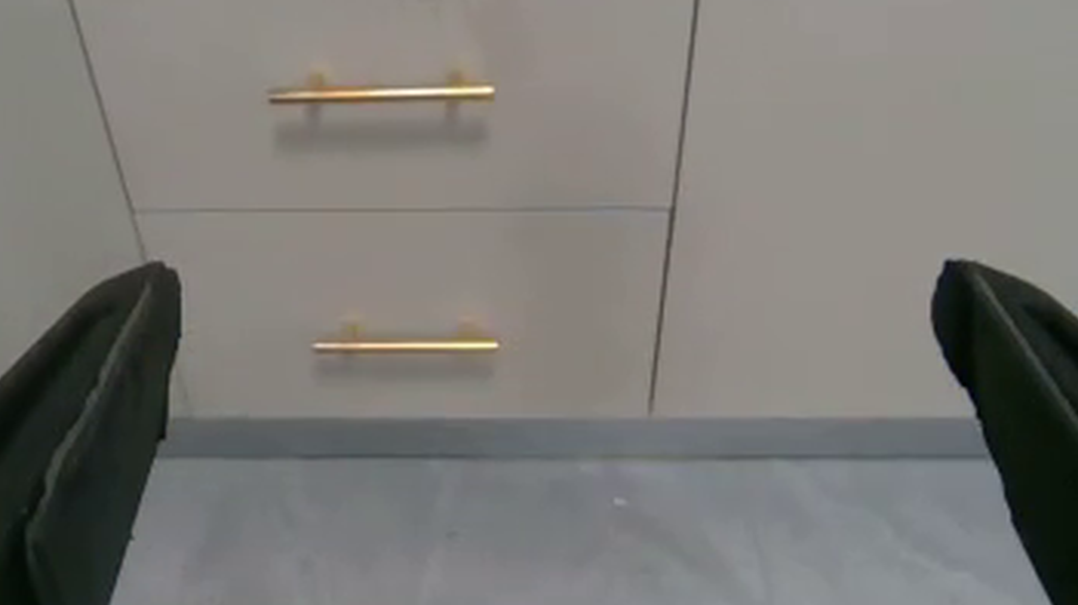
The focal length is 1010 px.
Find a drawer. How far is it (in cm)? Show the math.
Pixel: (526, 1)
Opposite edges: (93, 58), (686, 58)
Span in the image = 686 - 93 = 593 px
True span ≈ 42.1 cm
Depth = focal length * true span / span in the image = 1010 * 42.1 / 593 = 71.7 cm
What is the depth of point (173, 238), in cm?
81.7
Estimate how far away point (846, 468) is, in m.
0.960
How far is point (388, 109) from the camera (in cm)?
74.3
